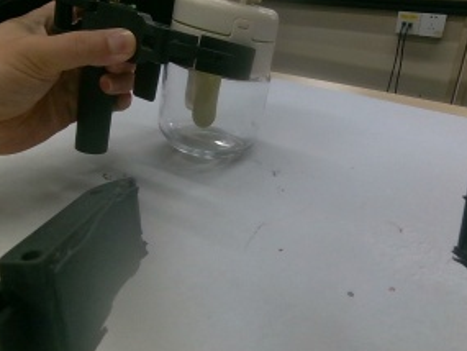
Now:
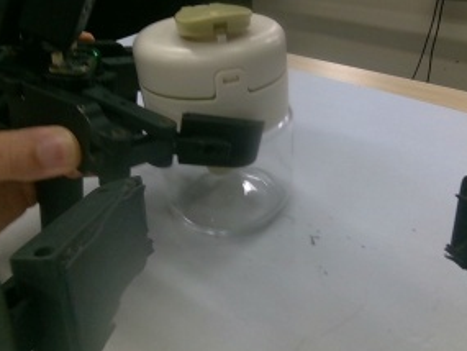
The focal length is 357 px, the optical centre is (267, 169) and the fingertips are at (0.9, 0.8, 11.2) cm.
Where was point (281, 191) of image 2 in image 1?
[248, 137]
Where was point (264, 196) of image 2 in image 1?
[233, 135]
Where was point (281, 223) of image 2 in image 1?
[249, 163]
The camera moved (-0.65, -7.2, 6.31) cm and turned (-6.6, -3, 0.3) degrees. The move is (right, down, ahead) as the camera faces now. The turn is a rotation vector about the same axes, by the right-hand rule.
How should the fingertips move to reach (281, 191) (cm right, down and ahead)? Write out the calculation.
Same point in image 1: (248, 137)
Lens distortion: small
With the camera's turn undone = (248, 137) rotated by (6.6, 3, -0.3) degrees = (266, 95)
Disparity in y = 95 - 191 = -96 px
Pixels from centre = 95 - 169 = -74 px
Depth = (focal length * move down - pixels from centre * move ahead) / disparity = (357 * (-7.2) - (-74) * 6.31) / (-96) = (-2570.4 - (-466.94)) / (-96) = -2103.46 / (-96) = 21.9 cm
Right of the camera = (x - centre x) * depth / focal length = (281 - 267) * 21.9 / 357 = 0.9 cm
Down from the camera = (y - centre y) * depth / focal length = (191 - 169) * 21.9 / 357 = 1.3 cm
From the fingertips = (right, down, depth) - fingertips = (0.9, 1.3, 21.9) - (0.9, 0.8, 11.2) = (0.0, 0.5, 10.7) cm
Would closing now pinch that exact spot? no
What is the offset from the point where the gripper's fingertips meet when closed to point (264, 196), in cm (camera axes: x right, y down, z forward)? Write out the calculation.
Same point in image 1: (233, 135)
Lens distortion: small
With the camera's turn undone = (233, 135) rotated by (6.6, 3, -0.3) degrees = (251, 93)
Disparity in y = 93 - 196 = -103 px
Pixels from centre = 93 - 169 = -76 px
Depth = (focal length * move down - pixels from centre * move ahead) / disparity = (357 * (-7.2) - (-76) * 6.31) / (-103) = (-2570.4 - (-479.56)) / (-103) = -2090.84 / (-103) = 20.3 cm
Right of the camera = (x - centre x) * depth / focal length = (264 - 267) * 20.3 / 357 = -0.2 cm
Down from the camera = (y - centre y) * depth / focal length = (196 - 169) * 20.3 / 357 = 1.5 cm
From the fingertips = (right, down, depth) - fingertips = (-0.2, 1.5, 20.3) - (0.9, 0.8, 11.2) = (-1.1, 0.7, 9.1) cm
Would closing now pinch that exact spot? no
